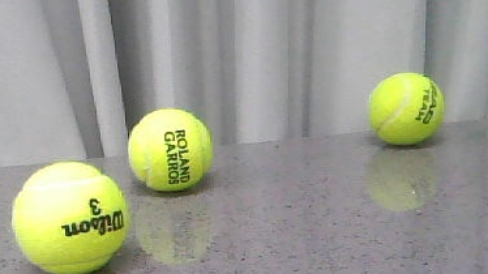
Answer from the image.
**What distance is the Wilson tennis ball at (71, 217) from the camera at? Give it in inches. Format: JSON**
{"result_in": 13.9}

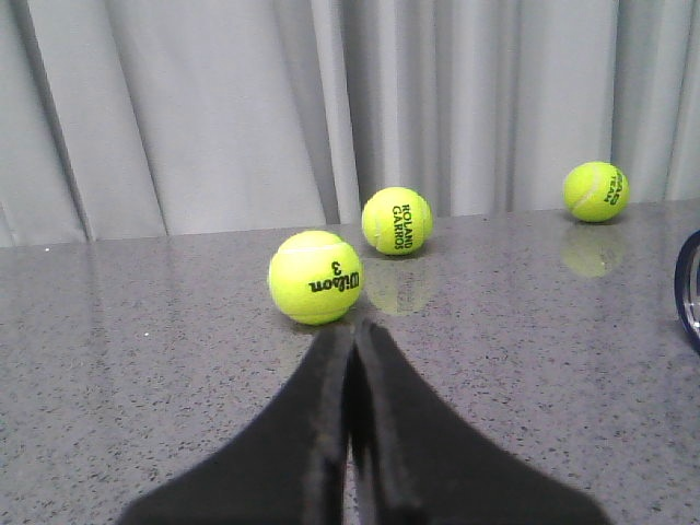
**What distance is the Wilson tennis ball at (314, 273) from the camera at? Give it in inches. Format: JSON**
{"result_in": 14.2}

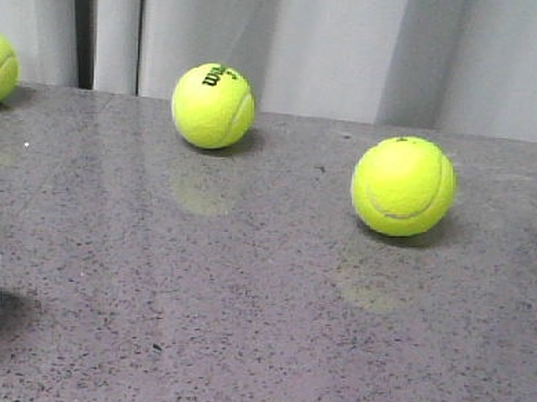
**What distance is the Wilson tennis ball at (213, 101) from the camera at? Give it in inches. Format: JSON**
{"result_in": 21.1}

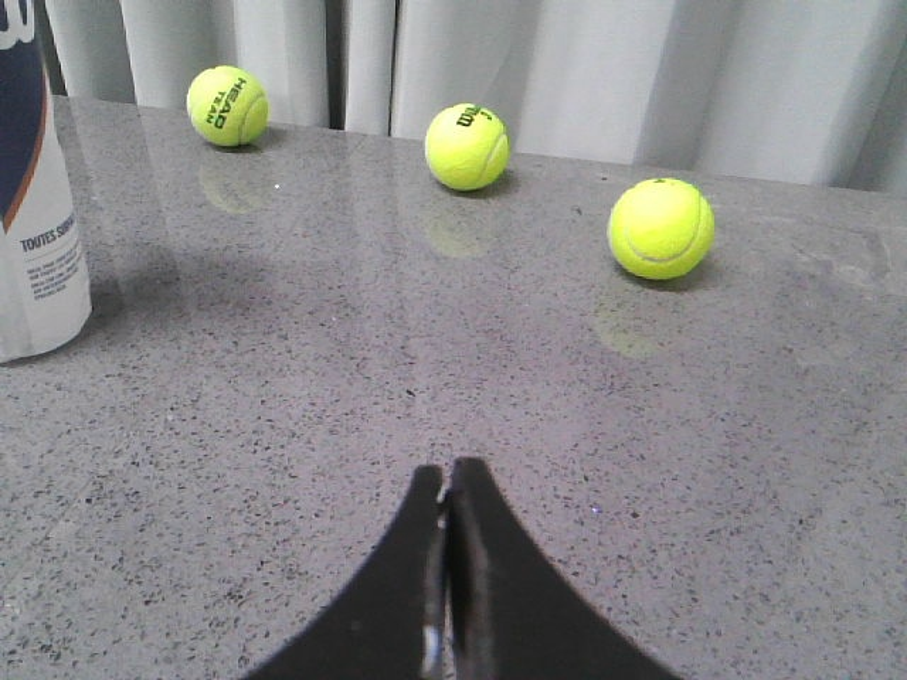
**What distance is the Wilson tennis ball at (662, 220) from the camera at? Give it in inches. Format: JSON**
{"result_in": 17.4}

